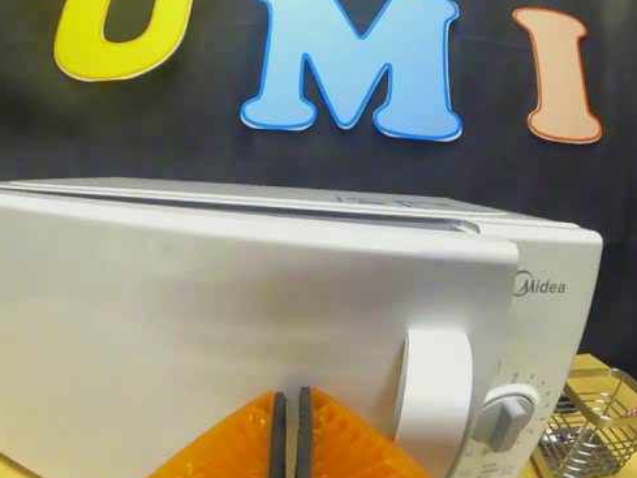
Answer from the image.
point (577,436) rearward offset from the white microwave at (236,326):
4.0 inches
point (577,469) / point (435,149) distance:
20.3 inches
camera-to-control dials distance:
7.2 inches
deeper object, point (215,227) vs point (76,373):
Point (76,373)
